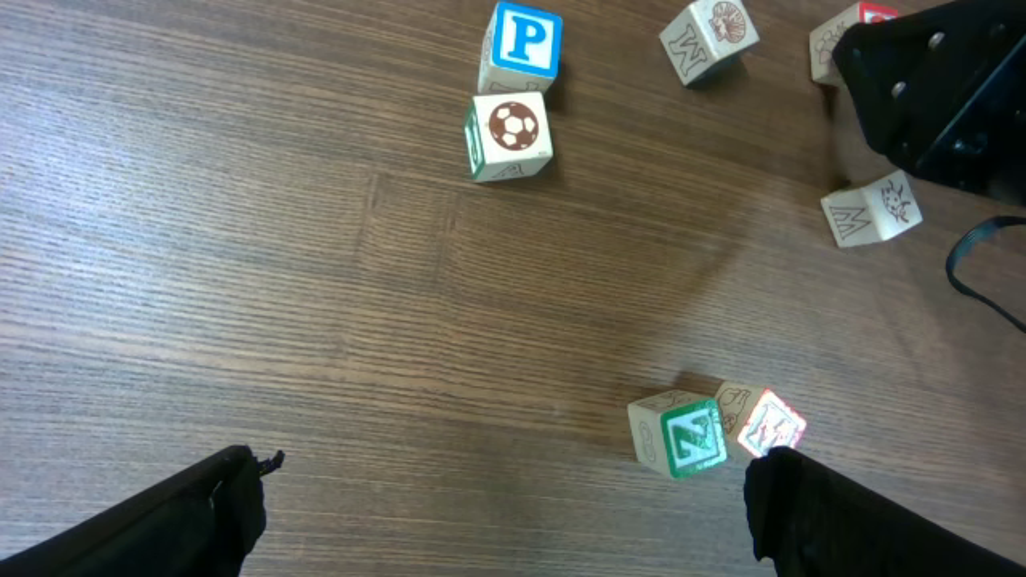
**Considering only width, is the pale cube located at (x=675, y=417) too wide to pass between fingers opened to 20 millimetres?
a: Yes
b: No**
a

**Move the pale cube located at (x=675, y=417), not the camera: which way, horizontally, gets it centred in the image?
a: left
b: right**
a

